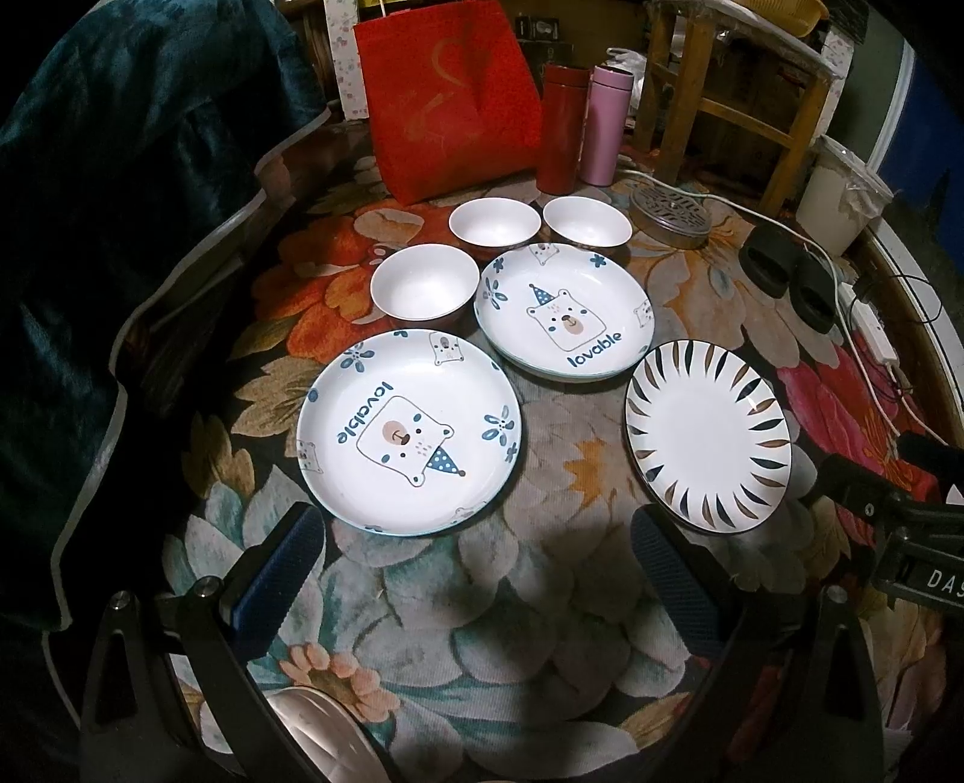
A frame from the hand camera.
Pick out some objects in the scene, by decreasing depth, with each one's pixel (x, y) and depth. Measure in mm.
round metal drain cover: [671, 218], 445 mm
white bowl: [583, 221], 442 mm
white bowl: [491, 222], 435 mm
black slipper: [768, 256], 419 mm
pink tumbler: [608, 101], 404 mm
white bowl: [419, 283], 387 mm
white oval patterned plate: [564, 312], 384 mm
red tumbler: [566, 89], 364 mm
white oval patterned plate: [708, 437], 318 mm
white oval patterned plate: [413, 432], 318 mm

